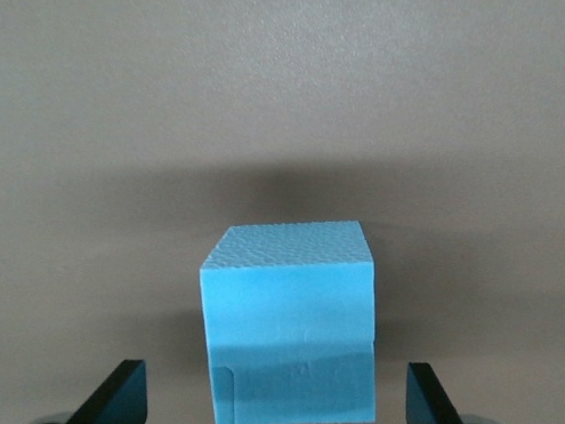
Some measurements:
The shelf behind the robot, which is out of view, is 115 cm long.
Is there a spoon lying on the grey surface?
No, there isn't.
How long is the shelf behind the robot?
The shelf behind the robot is 115 cm long.
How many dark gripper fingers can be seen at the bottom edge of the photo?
Two fingers.
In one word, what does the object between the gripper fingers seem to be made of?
Foam
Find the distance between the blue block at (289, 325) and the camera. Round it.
Looks like 0.15 metres.
